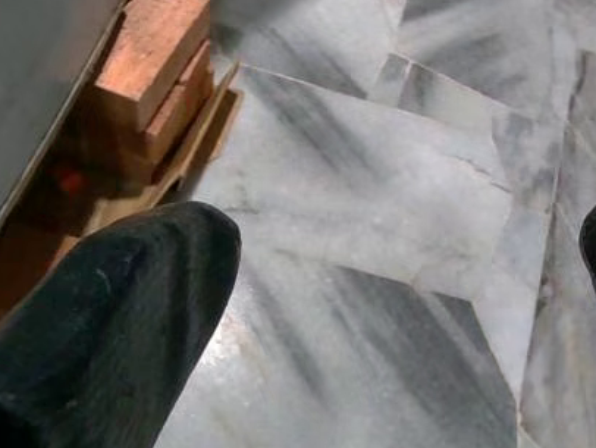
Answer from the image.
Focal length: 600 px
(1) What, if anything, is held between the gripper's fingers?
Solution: Nothing
(2) Please identify which of point (388,58) and point (212,185) is nearest the camera. Answer in a sentence.
Solution: It looks like point (212,185) is nearer.
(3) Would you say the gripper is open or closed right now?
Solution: The gripper is open.
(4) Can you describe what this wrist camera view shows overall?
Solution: The view looks down at a floor of grey and white marble pieces with dark streaks. Reddish-brown blocks are stacked at the upper left beside a grey panel, with thin brown pieces next to them. A dark, rounded gripper finger fills the lower left, and a bit of another dark shape shows at the right edge.
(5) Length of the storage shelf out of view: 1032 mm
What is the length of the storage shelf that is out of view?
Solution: The storage shelf is 1032 mm long.
